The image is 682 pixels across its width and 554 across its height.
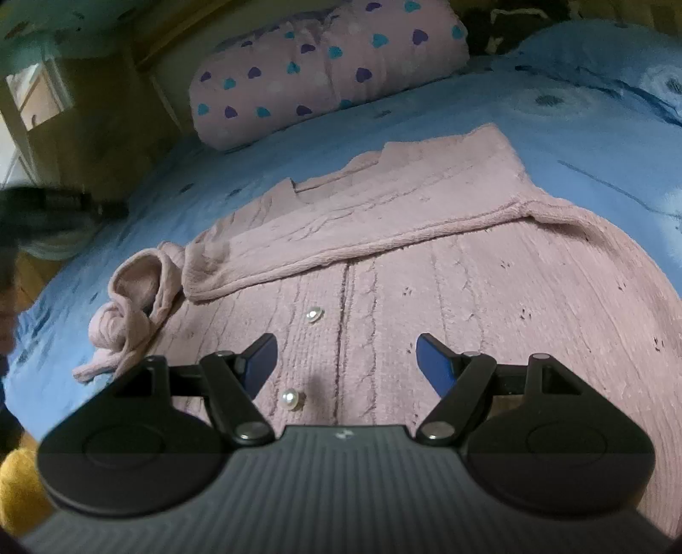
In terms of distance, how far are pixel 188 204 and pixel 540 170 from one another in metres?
0.714

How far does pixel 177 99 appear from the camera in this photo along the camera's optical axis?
1363 millimetres

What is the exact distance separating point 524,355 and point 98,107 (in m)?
1.570

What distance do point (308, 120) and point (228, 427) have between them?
90.3 centimetres

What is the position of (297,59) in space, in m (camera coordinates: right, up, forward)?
(-0.136, 0.564, 0.736)

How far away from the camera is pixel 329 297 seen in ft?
0.776

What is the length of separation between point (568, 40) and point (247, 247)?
2.709 ft

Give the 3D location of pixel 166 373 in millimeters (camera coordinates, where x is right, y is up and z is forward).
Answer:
(-50, -30, 74)

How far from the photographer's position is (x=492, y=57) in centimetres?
82.8

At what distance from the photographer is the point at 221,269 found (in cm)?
33.0

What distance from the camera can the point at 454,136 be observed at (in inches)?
14.61

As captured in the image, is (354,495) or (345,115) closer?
(354,495)

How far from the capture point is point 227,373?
80 millimetres

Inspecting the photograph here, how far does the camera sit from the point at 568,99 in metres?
0.382

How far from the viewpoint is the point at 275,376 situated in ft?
0.632

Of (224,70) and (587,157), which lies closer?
(587,157)

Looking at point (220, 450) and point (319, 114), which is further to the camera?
point (319, 114)
